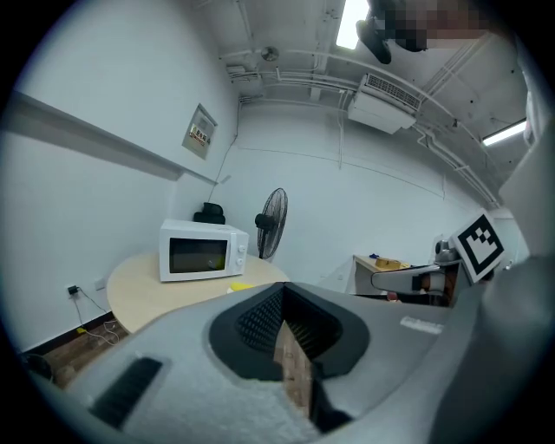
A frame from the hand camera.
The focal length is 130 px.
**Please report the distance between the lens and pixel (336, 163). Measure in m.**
around 1.87 metres

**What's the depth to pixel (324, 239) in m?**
around 1.89 metres

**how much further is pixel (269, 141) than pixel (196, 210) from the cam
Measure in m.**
around 0.34 metres

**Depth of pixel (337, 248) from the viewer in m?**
around 1.88 metres

